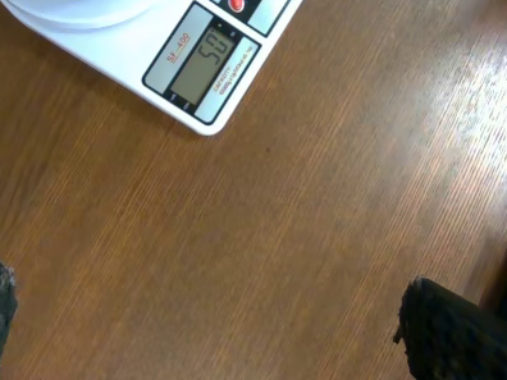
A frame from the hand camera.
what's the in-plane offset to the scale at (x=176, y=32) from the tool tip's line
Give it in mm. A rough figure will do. Left 25 mm; up 21 mm
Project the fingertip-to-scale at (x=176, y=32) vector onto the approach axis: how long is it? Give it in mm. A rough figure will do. 214 mm
